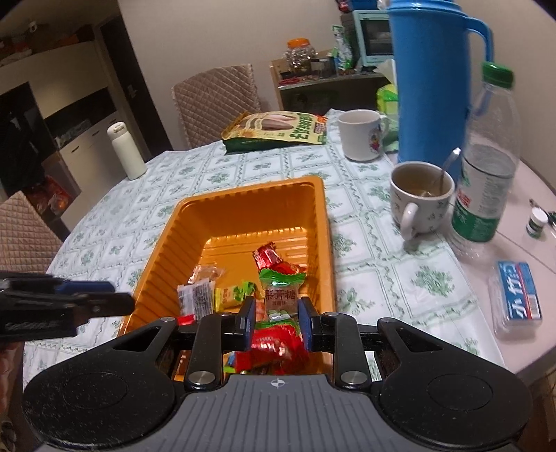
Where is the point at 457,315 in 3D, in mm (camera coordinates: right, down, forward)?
(181, 75, 208)

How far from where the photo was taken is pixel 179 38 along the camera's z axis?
1039mm

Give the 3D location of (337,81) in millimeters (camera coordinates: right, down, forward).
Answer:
(342, -899, 1245)

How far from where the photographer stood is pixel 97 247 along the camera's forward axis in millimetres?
471

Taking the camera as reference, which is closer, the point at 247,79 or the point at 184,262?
the point at 184,262

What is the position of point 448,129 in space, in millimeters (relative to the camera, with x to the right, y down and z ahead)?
(246, -161, 289)

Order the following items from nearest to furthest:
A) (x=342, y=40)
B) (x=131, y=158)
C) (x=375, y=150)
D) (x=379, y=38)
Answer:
(x=375, y=150) → (x=131, y=158) → (x=379, y=38) → (x=342, y=40)

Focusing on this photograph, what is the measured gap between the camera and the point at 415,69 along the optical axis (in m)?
0.263

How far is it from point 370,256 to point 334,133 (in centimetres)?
40.2

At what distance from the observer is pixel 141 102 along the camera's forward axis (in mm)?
2576

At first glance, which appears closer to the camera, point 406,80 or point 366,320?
point 366,320

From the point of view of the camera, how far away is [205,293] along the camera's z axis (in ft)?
0.944

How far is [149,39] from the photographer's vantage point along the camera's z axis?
1012 mm

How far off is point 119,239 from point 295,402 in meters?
0.533

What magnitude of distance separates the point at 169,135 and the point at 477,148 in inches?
65.64

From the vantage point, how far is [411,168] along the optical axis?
307mm

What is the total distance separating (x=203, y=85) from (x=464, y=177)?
1.257 m

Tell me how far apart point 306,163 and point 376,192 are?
17.1cm

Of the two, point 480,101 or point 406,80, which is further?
point 406,80

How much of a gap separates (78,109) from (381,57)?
2.807 metres

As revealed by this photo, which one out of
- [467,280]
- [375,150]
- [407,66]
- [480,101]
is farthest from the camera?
[375,150]

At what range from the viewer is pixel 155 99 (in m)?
1.285

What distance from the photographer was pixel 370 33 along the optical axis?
84.1cm
